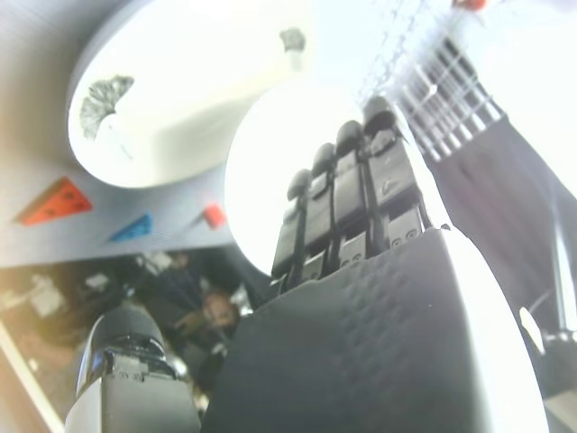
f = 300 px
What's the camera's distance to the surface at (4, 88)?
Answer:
0.140 metres
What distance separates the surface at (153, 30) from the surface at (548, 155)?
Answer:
0.539 metres
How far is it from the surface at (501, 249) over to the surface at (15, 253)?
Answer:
1.037 metres
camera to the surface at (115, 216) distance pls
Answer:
0.319 metres
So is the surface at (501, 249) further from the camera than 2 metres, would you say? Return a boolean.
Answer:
false
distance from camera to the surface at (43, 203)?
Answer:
0.219 metres
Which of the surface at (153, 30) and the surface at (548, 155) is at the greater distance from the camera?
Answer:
the surface at (548, 155)
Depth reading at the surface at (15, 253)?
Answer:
0.256 metres
